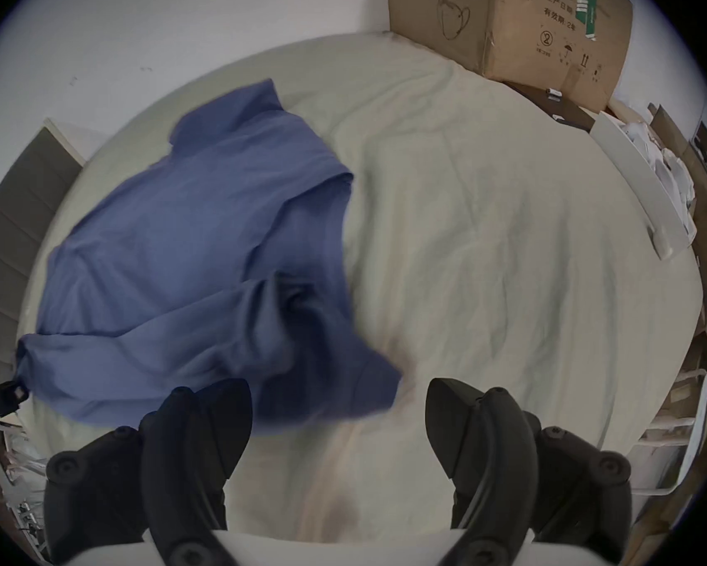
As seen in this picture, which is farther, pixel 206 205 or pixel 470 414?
pixel 206 205

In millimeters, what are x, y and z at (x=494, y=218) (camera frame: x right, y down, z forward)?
(114, -51, 165)

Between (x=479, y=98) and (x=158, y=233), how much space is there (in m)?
0.459

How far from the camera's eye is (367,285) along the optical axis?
0.149 meters

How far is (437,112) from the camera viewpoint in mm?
229

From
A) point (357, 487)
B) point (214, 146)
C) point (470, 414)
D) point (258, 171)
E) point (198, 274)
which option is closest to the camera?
point (470, 414)

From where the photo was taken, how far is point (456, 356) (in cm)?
13.0

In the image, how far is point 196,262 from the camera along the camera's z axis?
16.7 cm

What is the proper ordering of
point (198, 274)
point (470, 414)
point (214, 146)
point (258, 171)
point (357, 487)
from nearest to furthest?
1. point (470, 414)
2. point (357, 487)
3. point (198, 274)
4. point (258, 171)
5. point (214, 146)

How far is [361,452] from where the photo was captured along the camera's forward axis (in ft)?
0.368

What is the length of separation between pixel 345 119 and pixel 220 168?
15.2 centimetres

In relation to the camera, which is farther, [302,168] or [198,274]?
[302,168]

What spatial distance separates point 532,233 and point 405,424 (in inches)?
6.81

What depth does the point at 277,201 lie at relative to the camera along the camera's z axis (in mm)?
183

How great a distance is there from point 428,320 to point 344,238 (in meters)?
0.078

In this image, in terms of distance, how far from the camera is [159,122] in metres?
0.351

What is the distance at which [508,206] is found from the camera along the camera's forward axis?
16.9 centimetres

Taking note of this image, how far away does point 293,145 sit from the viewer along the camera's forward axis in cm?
21.3

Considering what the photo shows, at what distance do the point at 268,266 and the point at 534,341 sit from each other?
0.193m

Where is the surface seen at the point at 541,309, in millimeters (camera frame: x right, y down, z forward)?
(135, 19, 135)

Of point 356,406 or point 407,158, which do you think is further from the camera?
point 407,158

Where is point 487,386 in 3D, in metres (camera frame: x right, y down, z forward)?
(0.082, 0.062, 0.121)

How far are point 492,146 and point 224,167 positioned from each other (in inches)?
11.59
